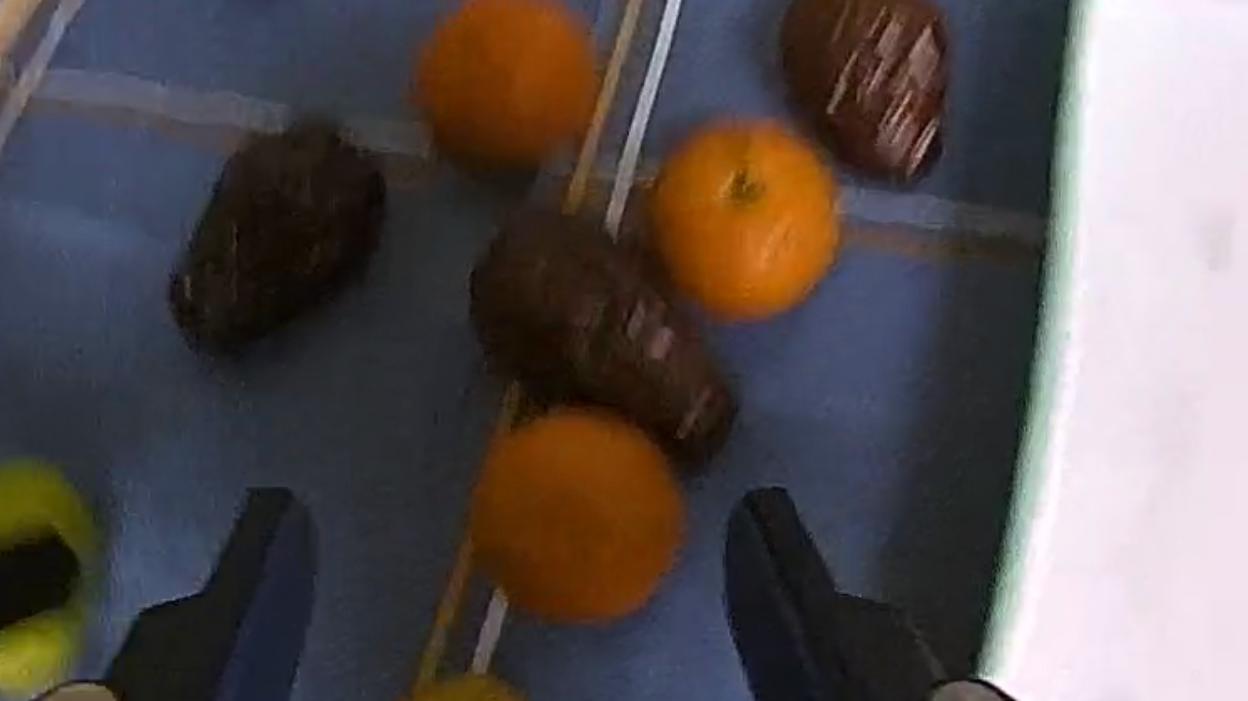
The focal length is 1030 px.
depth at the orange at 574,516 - 15.6 cm
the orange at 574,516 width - 3.4 cm
